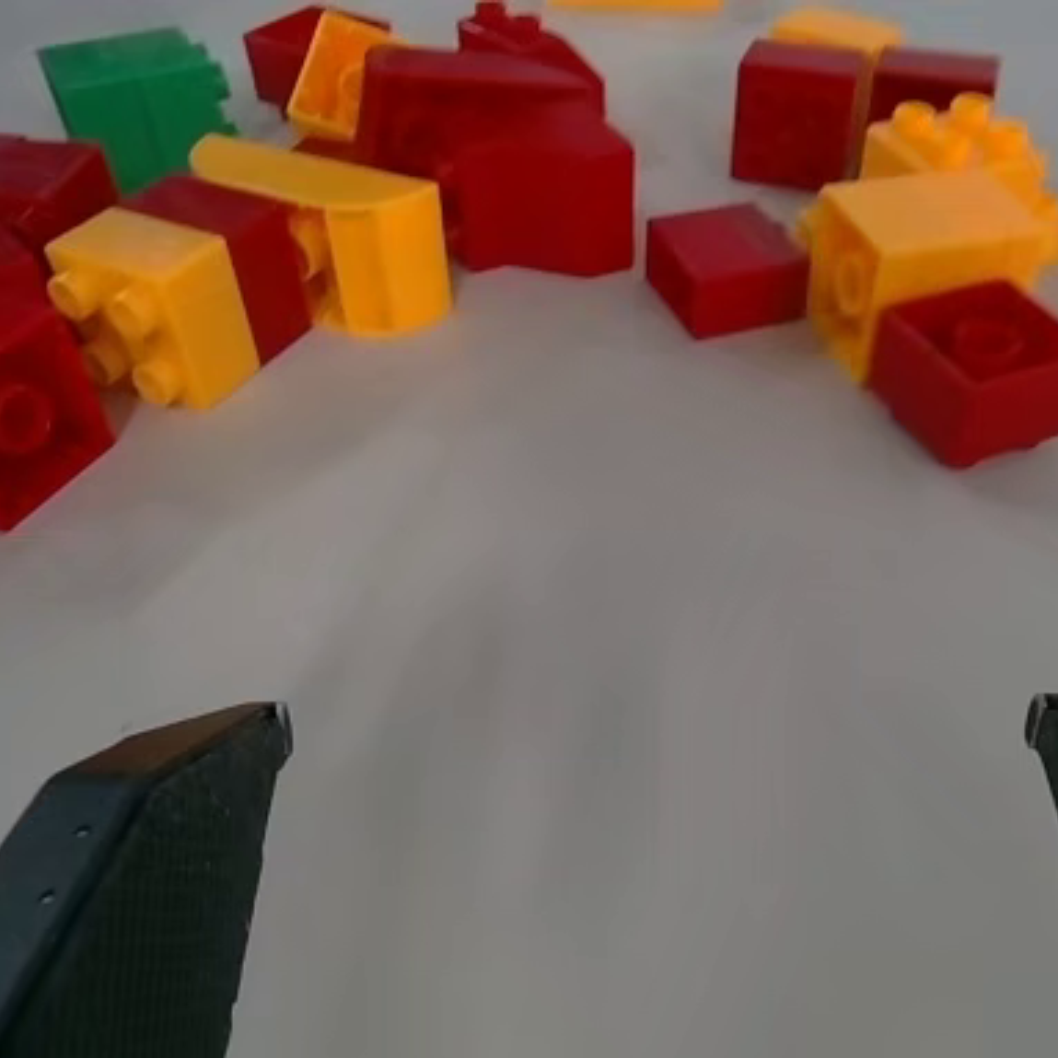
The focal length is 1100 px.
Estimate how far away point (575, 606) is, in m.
0.19
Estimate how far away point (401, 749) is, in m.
0.17
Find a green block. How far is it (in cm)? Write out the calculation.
Pixel: (142, 95)
Opposite edges: (68, 128), (219, 67)
Span in pixels = √((219 − 68)² + (128 − 67)²) = 163 px
Physical span ≈ 4.0 cm
Depth = focal length × physical span / span in pixels = 1100 × 4.0 / 163 = 27.0 cm
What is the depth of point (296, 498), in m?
0.21
